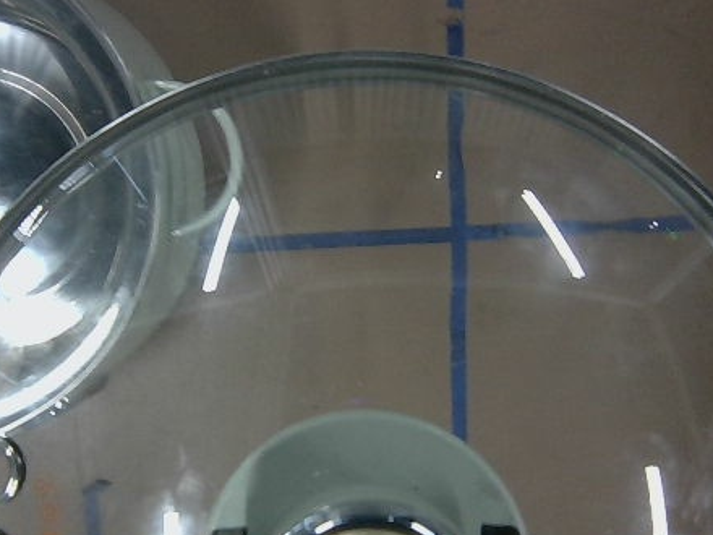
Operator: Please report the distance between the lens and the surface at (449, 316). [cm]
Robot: 47.4 centimetres.
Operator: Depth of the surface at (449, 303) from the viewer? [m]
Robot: 0.472 metres.
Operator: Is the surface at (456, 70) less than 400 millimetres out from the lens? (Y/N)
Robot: Y.
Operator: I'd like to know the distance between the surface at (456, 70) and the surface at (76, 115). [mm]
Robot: 273 millimetres.
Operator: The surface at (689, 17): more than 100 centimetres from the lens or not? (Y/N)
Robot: N.
